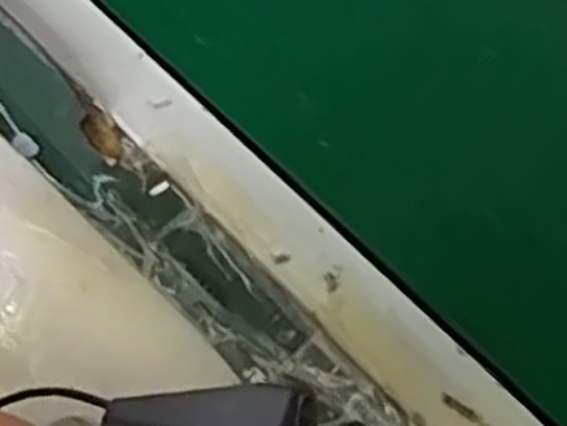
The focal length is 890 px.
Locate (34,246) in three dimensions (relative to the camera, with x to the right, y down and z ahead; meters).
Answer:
(-0.116, 0.015, 0.405)

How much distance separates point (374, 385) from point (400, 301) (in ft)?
0.144

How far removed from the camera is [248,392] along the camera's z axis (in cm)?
28.9

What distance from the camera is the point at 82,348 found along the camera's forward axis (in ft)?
1.247

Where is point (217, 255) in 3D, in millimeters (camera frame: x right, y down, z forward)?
(-32, 20, 425)

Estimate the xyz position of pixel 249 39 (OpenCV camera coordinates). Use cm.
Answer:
(-3.1, -15.5, 80.6)

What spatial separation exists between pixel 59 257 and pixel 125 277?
0.104 ft

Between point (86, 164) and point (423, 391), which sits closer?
point (423, 391)

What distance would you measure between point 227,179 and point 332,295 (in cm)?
8.1

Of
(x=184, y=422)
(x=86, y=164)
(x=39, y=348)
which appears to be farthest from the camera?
(x=86, y=164)

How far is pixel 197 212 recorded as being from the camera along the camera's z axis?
432mm

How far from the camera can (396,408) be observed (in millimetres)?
393

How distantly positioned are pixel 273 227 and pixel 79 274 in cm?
9.6

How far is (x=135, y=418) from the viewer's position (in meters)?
0.298

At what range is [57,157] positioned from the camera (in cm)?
44.5

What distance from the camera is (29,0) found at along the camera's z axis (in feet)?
1.650

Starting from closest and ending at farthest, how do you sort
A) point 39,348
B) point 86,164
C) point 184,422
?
point 184,422 → point 39,348 → point 86,164

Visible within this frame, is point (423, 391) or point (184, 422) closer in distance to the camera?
point (184, 422)

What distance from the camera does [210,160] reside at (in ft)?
1.485

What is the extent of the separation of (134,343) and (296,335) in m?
0.075

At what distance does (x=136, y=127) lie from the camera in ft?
1.506

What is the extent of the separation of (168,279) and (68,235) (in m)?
0.051
